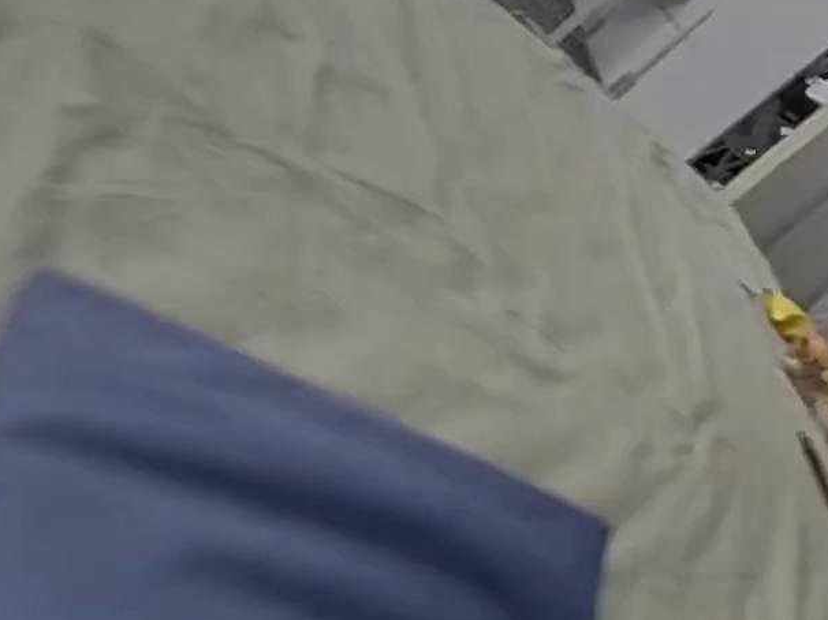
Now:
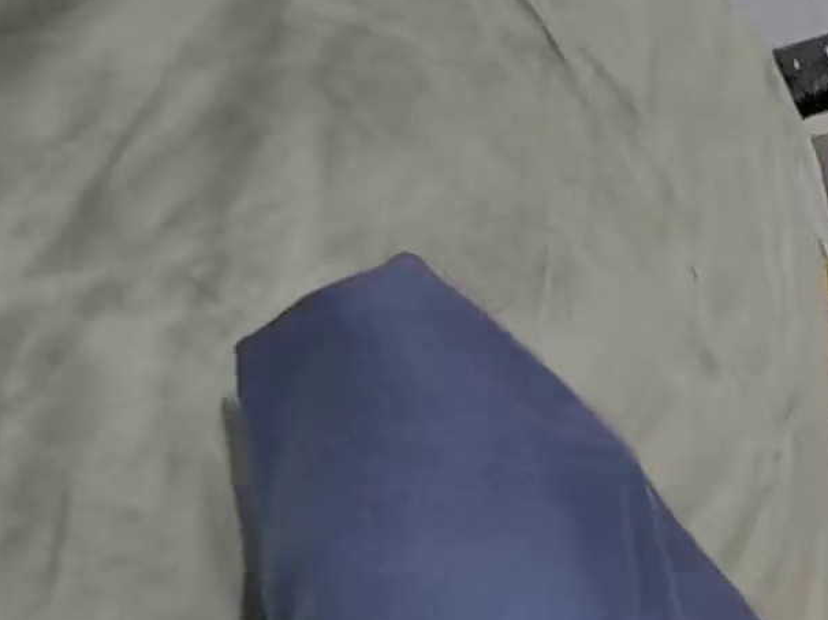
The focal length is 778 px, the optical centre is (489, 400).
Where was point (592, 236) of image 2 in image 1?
[353, 290]
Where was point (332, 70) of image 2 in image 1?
[100, 220]
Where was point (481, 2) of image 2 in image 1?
[226, 164]
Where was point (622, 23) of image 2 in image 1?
[398, 150]
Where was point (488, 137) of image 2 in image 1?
[233, 240]
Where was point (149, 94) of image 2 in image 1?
out of view
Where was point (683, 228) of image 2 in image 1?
[489, 281]
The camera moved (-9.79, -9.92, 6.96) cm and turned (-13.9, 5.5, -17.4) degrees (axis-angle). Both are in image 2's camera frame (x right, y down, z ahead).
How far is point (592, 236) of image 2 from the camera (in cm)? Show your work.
Match in image 1: (353, 290)
Lens distortion: small
Corrected for the turn = (353, 290) rotated by (13.9, -5.5, 17.4) degrees = (336, 32)
Parallax in x = 336 − 592 = -256 px
Pixels from centre = 336 − 489 = -153 px
Depth = (focal length × move right − pixels from centre × move ahead) ÷ parallax = (778 × (-9.79) − (-153) × 6.96) ÷ (-256) = (-7616.62 − (-1064.88)) ÷ (-256) = -6551.74 ÷ (-256) = 25.6 cm
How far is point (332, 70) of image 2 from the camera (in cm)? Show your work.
Match in image 1: (100, 220)
Lens distortion: too large to triangulate
Estimated depth ≈ 14.6 cm
